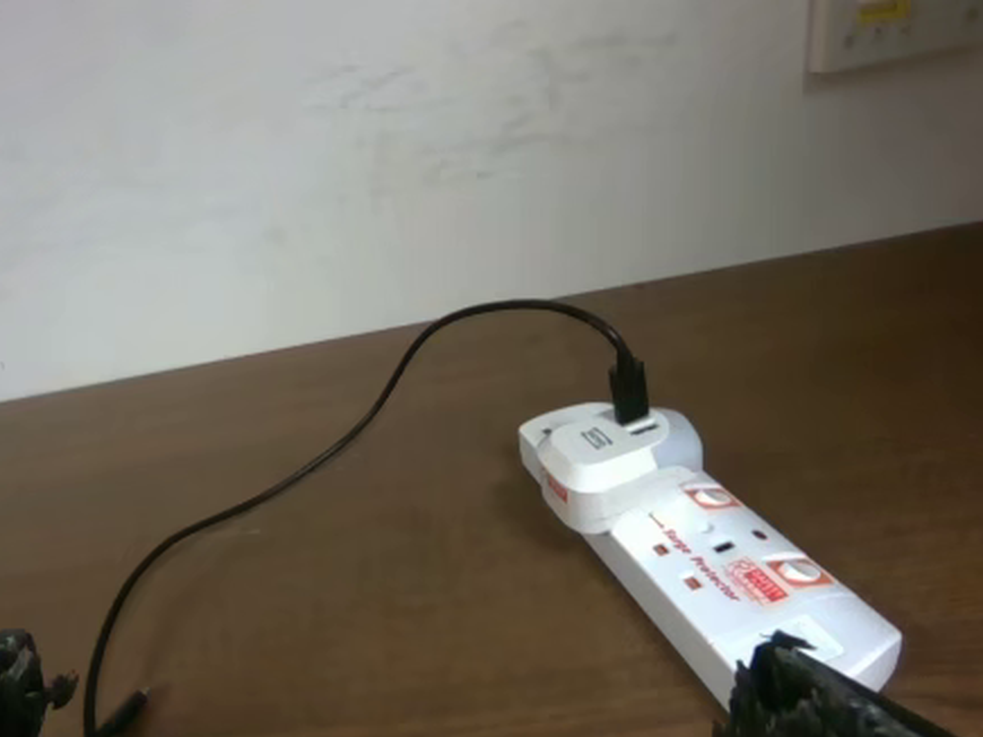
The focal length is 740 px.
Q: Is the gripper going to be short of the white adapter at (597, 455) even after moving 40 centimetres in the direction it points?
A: No.
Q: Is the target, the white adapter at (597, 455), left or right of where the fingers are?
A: Pretty sure it's right.
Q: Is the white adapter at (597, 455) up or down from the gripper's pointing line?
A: The gripper should go down.
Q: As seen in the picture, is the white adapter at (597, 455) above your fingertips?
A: Yes.
